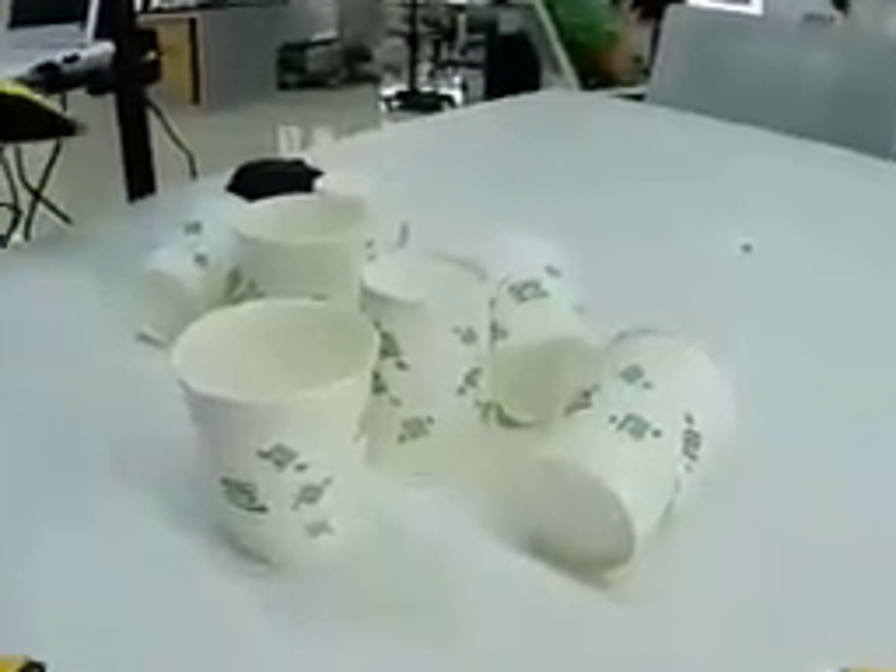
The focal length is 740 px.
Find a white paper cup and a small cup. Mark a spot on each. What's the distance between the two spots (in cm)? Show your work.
White paper cup: at (292, 264), depth: about 35.4 cm
Small cup: at (540, 334), depth: about 33.7 cm
Difference across the image: about 12.2 cm
Depth difference = 35.4 - 33.7 = 1.7 cm
Straight-line distance = sqrt(difference across the image^2 + depth difference^2) = sqrt(12.2^2 + 1.7^2) = 12.3 cm
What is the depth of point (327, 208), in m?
0.41
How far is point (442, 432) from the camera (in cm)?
31.3
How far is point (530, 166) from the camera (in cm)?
78.7
